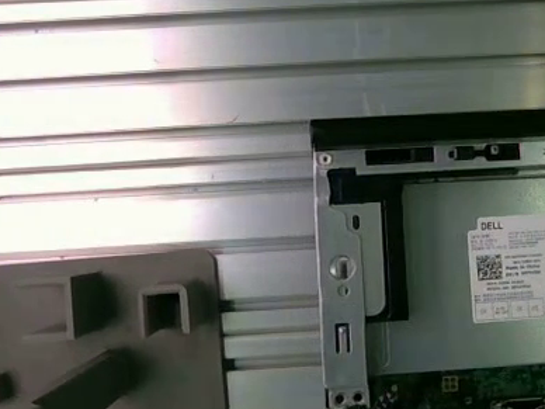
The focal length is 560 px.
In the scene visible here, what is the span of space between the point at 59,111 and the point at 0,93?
0.043m

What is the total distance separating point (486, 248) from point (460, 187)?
0.027 m

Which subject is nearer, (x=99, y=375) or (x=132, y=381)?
(x=99, y=375)

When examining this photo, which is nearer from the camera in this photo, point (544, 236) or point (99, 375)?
point (544, 236)

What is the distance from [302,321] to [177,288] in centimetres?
9.0

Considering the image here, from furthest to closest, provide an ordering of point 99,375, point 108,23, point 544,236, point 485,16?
point 108,23 → point 485,16 → point 99,375 → point 544,236

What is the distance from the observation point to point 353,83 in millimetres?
382

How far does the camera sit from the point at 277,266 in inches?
15.00

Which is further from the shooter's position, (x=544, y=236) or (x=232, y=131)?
(x=232, y=131)

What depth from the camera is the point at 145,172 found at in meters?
0.393

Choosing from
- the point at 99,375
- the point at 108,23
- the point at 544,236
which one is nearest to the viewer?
the point at 544,236

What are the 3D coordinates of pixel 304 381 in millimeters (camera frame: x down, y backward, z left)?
(120, -375, -22)

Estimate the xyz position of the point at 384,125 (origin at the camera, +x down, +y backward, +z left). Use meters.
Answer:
(-0.030, -0.211, -0.043)

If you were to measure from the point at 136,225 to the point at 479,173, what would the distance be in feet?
0.823

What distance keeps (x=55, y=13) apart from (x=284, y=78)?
0.166 metres

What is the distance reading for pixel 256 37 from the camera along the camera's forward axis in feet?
1.278

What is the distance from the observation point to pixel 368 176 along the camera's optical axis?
21.2 cm

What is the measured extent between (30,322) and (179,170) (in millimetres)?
141

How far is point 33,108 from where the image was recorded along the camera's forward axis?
0.403 meters

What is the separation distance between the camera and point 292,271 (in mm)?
380

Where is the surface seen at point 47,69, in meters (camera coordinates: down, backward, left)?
(-0.093, -0.403, 0.155)

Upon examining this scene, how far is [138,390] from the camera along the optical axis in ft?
1.248

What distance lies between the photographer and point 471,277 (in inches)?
8.50
